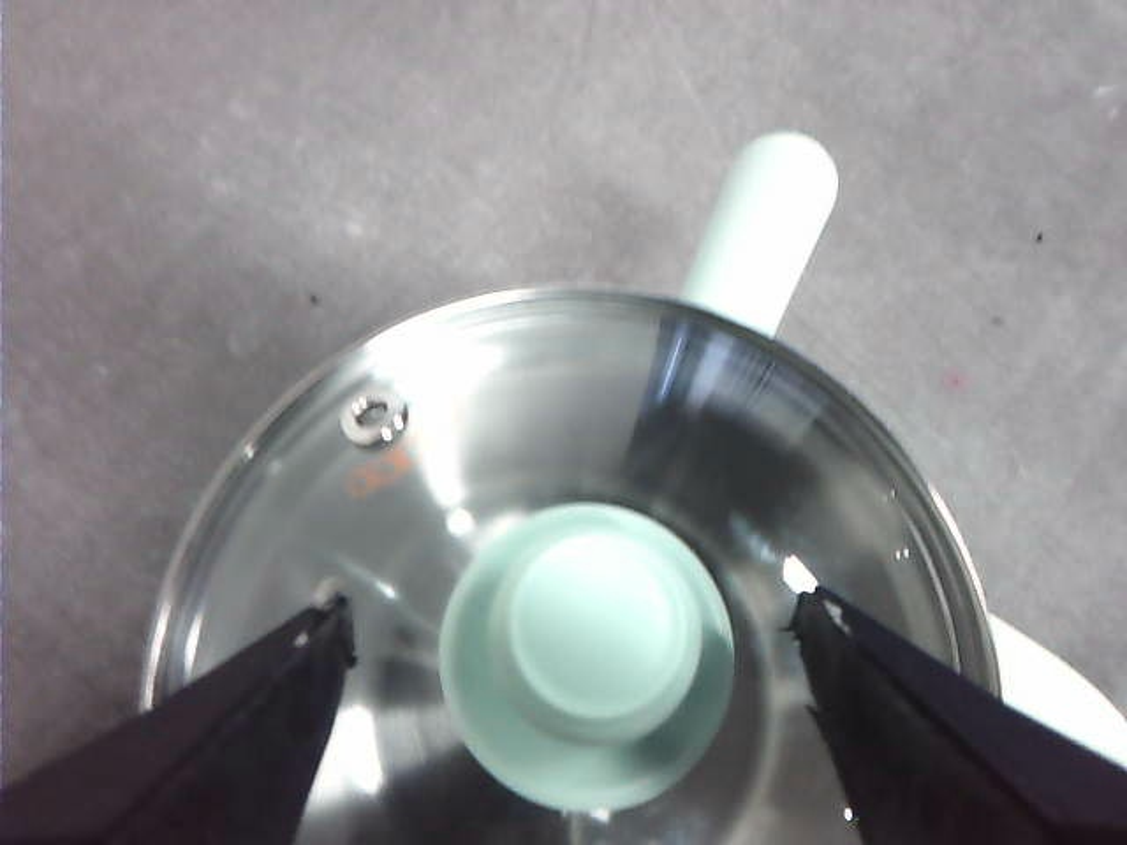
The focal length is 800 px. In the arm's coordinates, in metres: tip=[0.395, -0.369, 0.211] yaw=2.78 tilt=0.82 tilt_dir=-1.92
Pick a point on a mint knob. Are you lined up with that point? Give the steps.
Mint knob: at (596, 625)
Where the gripper would land if lowered vertically: (583, 615)
Offset right in the picture: about 0.001 m
Offset up in the picture: about -0.004 m
Picture right, in the arm's axes = (cos(yaw), sin(yaw)) = (cos(2.78), sin(2.78)) = (-0.935, 0.354)
Picture up, in the arm's axes = (-sin(yaw), cos(yaw)) = (-0.354, -0.935)
Move = offset right * picture right + offset up * picture up = 0.001 * (-0.935, 0.354) + (-0.004) * (-0.354, -0.935) = (0.000, 0.004) m
Goal = tip + move = (0.395, -0.369) + (0.000, 0.004) = (0.395, -0.365) m
Distance to move = sqrt(0.000^2 + 0.004^2) = 0.004 m
Lined up (within 0.02 m)? 0.004 < 0.02, so yes
